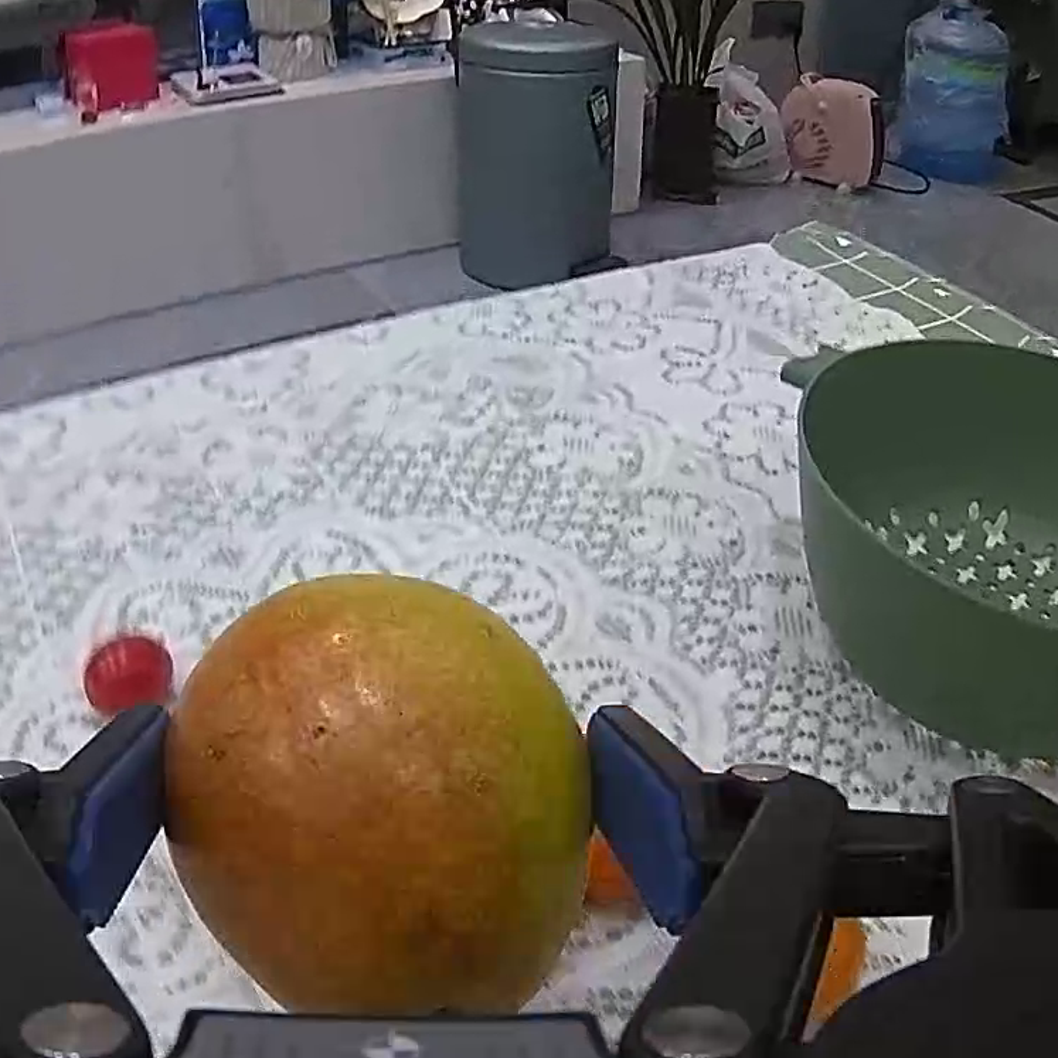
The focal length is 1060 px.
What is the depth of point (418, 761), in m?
0.119
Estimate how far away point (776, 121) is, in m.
2.035
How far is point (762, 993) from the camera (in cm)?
6.5
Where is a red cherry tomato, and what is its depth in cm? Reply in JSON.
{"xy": [128, 674], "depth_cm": 34.8}
